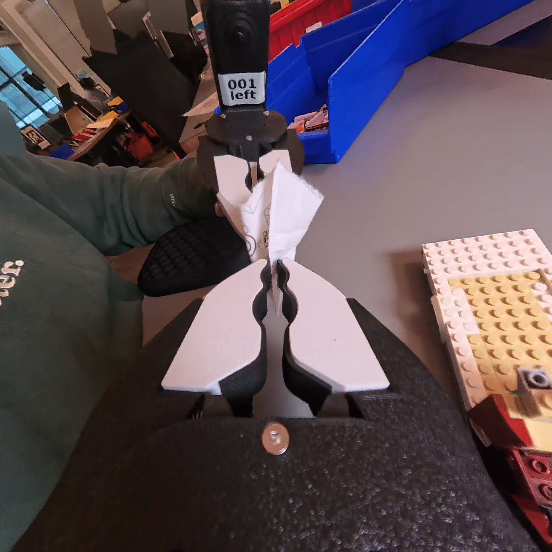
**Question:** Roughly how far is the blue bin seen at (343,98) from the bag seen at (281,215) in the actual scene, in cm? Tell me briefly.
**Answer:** About 25.3 cm, straight-line.

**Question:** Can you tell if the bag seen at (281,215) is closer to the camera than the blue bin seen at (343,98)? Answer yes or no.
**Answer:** Yes

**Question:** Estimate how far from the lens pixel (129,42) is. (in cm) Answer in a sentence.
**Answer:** Pixel (129,42) sits about 94.7 cm away.

